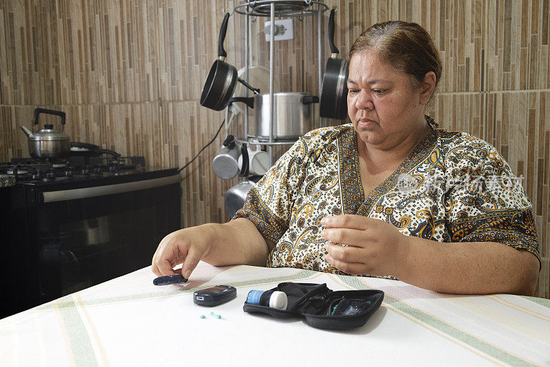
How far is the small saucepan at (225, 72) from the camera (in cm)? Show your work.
Opposite edges: (226, 13), (225, 108)
Physical size ≈ 38.7 cm
Size in pixels = √((226 − 225)² + (108 − 13)²) = 95 px
Focal length ≈ 480 px
Distance from the camera = focal length × physical size ÷ size in pixels = 480 × 38.7 ÷ 95 = 195.5 cm
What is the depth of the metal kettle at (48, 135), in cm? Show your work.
Opposite edges: (45, 108), (45, 159)
Physical size ≈ 25.7 cm
Size in pixels = 159 − 108 = 51 px
Distance from the camera = focal length × physical size ÷ size in pixels = 480 × 25.7 ÷ 51 = 241.9 cm
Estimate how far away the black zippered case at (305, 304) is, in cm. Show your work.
Opposite edges: (247, 294), (378, 309)
Physical size ≈ 20.9 cm
Size in pixels = √((378 − 247)² + (309 − 294)²) = 132 px
Distance from the camera = focal length × physical size ÷ size in pixels = 480 × 20.9 ÷ 132 = 76.0 cm
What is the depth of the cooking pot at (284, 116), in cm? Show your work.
Opposite edges: (254, 103), (318, 103)
Physical size ≈ 25.7 cm
Size in pixels = 318 − 254 = 64 px
Distance from the camera = focal length × physical size ÷ size in pixels = 480 × 25.7 ÷ 64 = 192.8 cm
